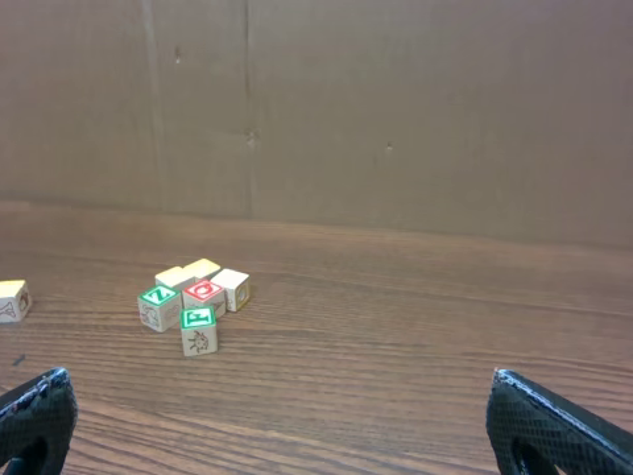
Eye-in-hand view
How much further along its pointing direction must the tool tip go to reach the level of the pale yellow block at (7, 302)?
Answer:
10.9 inches
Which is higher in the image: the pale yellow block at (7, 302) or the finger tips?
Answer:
The pale yellow block at (7, 302)
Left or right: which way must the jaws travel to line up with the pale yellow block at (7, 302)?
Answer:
Left
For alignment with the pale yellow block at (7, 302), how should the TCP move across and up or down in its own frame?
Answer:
Left: 10.5 inches; down: 6.3 inches
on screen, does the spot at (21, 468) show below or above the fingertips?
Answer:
Below
